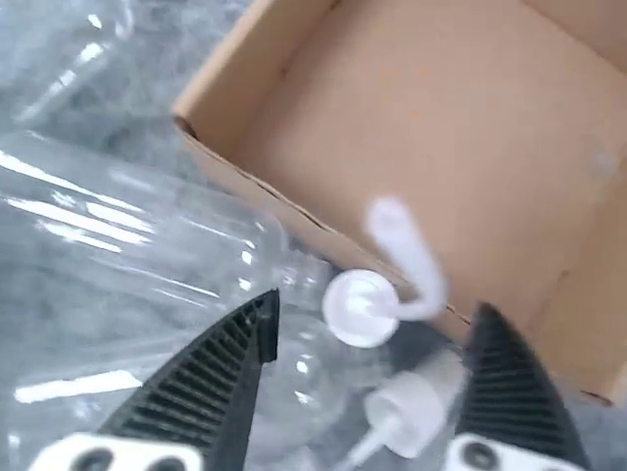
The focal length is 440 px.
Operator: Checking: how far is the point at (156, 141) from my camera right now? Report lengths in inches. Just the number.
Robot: 7.1
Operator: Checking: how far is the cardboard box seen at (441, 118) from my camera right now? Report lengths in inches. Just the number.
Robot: 7.7
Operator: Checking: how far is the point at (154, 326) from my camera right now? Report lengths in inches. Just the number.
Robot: 6.7
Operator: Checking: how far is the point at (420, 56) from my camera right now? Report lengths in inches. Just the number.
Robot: 7.8
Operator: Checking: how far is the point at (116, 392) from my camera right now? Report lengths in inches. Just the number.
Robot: 6.5
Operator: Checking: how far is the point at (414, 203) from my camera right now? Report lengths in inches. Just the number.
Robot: 7.4
